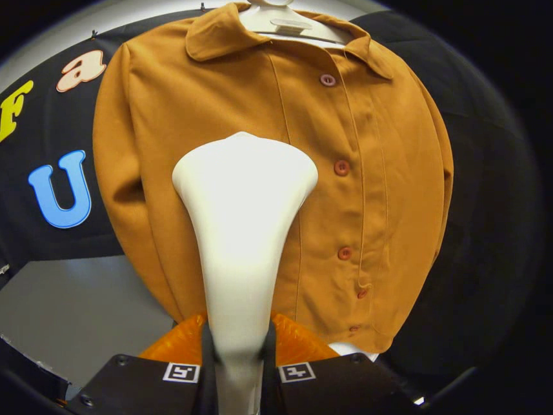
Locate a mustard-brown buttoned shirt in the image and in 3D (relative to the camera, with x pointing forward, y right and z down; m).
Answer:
(320, 206), at (0.198, 0.042, -0.001)

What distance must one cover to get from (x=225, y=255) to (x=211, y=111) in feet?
0.435

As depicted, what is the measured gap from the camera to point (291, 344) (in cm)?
8.5

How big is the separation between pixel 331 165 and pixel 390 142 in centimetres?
9.0

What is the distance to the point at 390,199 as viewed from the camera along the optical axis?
21.6cm

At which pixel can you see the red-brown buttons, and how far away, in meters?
(341,167), 0.194 meters

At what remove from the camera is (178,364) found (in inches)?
2.11

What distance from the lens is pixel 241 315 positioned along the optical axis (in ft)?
0.314

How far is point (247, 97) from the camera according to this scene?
158mm

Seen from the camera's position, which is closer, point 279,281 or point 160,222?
point 160,222

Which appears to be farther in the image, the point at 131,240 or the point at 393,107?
the point at 393,107

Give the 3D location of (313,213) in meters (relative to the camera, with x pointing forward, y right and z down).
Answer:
(0.198, 0.035, 0.006)

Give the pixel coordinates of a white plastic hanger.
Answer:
(278, 20)

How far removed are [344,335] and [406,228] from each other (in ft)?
0.651

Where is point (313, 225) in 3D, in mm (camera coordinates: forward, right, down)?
(200, 36, 19)

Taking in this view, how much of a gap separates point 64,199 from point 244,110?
0.822 m

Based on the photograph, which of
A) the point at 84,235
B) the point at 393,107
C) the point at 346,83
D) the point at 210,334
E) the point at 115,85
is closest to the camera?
the point at 210,334

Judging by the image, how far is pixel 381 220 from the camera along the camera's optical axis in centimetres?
21.8

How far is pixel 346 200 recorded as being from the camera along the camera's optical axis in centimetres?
20.3

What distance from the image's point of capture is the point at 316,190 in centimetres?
19.4
